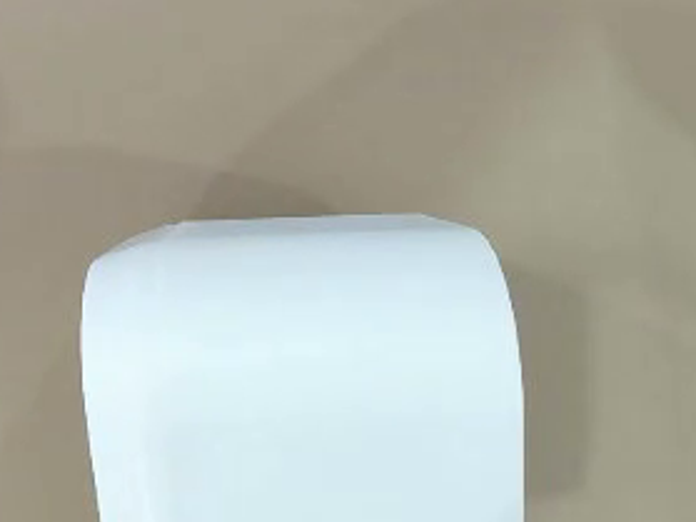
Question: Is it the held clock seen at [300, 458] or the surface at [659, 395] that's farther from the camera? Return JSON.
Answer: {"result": "surface at [659, 395]"}

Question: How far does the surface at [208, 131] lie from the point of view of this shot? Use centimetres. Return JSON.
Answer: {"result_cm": 16.1}

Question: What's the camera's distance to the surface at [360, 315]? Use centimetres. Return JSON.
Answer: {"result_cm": 9.5}

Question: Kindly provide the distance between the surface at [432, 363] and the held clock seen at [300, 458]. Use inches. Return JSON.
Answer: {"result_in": 0.7}

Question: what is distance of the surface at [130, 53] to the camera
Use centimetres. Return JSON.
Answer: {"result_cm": 15.8}

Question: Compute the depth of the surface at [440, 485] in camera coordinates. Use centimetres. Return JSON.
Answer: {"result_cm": 9.6}

